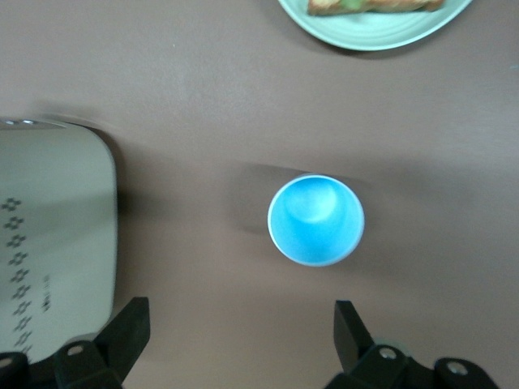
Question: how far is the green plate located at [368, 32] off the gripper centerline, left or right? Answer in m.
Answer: 0.108 meters to the right

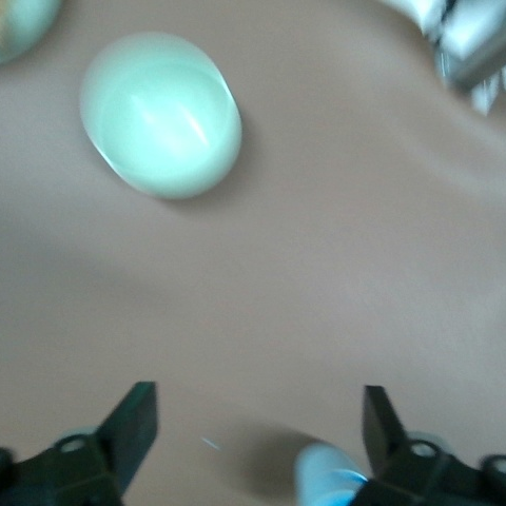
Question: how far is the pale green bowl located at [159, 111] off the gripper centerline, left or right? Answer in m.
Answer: 0.121 meters to the left

